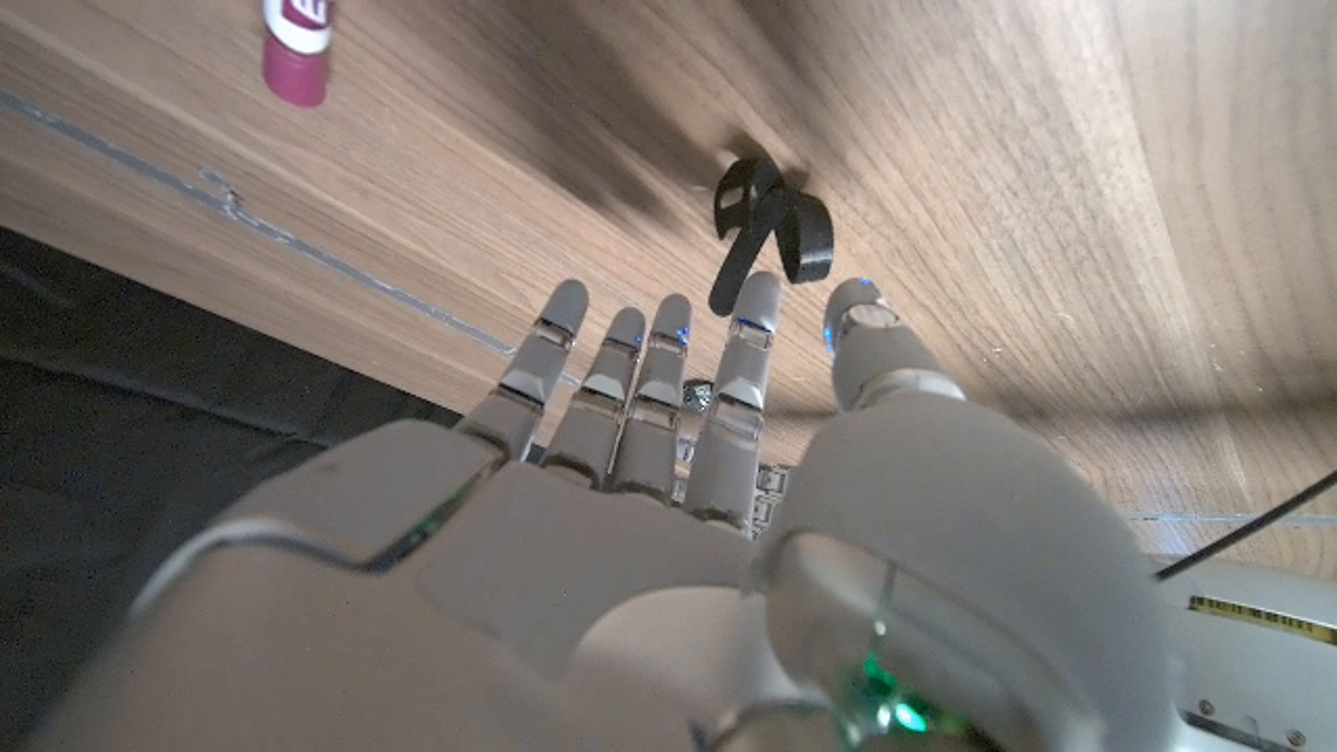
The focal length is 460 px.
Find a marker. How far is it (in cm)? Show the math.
Position in the image: (299, 49)
Endpoints: (264, 54), (326, 54)
Size in pixels = 326 − 264 = 62 px
Actual size ≈ 1.9 cm
Distance = focal length × actual size / size in pixels = 460 × 1.9 / 62 = 14.1 cm
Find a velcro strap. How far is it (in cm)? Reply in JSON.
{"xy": [767, 220], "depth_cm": 16.5}
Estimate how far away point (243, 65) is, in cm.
18.0
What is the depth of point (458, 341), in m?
0.379
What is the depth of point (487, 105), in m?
0.171
